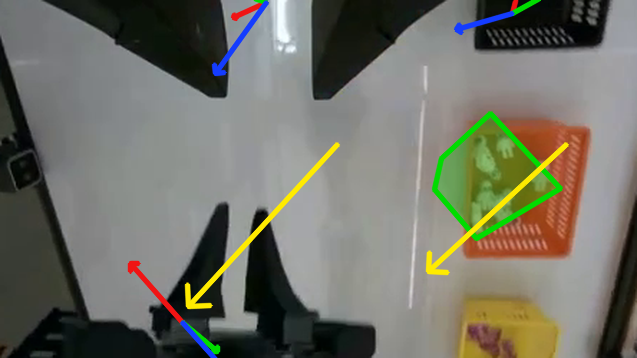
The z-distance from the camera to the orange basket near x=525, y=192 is 0.535 meters.
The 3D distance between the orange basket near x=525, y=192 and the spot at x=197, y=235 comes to 0.407 meters.
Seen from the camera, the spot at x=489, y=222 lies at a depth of 0.553 meters.
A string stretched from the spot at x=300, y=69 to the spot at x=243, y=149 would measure 0.120 meters.
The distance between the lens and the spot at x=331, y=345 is 0.305 meters.
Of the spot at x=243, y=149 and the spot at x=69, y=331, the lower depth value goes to the spot at x=69, y=331.
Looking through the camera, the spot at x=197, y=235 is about 0.610 meters away.
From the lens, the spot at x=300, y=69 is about 0.503 meters away.
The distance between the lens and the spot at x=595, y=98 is 0.487 meters.
